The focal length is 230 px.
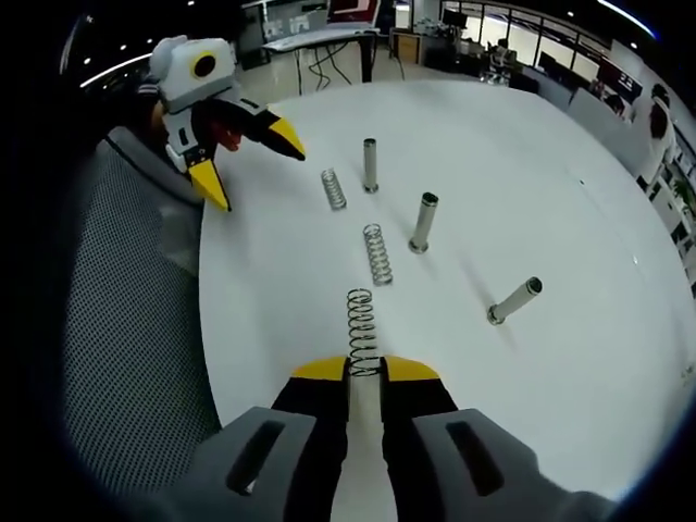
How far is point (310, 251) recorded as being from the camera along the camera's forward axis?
0.201 meters

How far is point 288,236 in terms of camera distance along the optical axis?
212 mm

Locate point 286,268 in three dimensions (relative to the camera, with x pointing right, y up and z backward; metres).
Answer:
(-0.061, -0.009, -0.193)

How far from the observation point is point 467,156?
275 millimetres

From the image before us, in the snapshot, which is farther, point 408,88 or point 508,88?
point 508,88

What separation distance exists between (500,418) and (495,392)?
23mm

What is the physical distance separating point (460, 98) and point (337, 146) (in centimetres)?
38.4

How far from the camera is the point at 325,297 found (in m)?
0.176

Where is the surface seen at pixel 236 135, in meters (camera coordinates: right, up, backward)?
(-0.136, 0.139, -0.209)

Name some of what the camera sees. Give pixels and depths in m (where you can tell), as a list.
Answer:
- spring [361, 322]: 0.164 m
- table [566, 282]

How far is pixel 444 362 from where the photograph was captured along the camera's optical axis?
0.469 feet

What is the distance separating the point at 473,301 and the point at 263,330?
0.168 m

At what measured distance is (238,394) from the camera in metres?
0.136

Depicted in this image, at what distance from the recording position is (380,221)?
21.5 centimetres

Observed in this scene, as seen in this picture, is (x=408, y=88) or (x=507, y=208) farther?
(x=408, y=88)

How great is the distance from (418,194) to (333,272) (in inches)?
4.91

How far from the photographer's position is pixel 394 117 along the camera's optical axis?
1.121 ft

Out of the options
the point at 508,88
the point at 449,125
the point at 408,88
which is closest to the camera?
the point at 449,125
